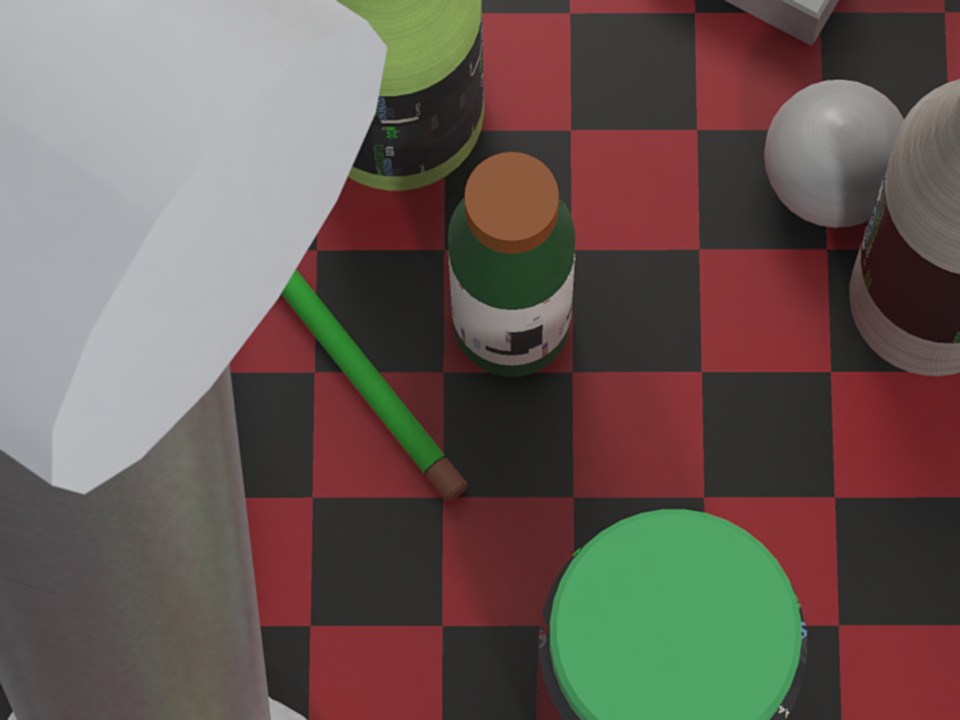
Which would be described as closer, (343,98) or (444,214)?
(343,98)

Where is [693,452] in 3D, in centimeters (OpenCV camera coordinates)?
(7.6, 3.3, 113.6)

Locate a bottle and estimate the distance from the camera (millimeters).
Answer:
[511, 266], 1040 millimeters

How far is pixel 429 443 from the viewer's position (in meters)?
1.128

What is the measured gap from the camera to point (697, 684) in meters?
0.957

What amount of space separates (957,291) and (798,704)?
0.161 m

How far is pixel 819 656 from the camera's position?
111.4cm

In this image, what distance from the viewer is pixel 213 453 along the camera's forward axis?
2.007 ft

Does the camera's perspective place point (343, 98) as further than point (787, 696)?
No

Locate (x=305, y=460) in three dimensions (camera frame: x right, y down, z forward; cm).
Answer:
(-6.2, 3.6, 113.6)

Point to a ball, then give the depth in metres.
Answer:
[831,151], 1.114 metres

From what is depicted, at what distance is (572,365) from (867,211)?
118 millimetres

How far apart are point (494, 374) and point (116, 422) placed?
2.181ft

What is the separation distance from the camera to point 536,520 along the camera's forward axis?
3.705 ft

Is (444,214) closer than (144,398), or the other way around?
(144,398)

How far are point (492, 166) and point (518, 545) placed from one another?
0.163 meters

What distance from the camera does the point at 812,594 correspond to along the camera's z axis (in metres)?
1.121

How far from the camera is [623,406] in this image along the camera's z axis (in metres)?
1.141

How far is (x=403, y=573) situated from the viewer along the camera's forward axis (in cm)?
112.4
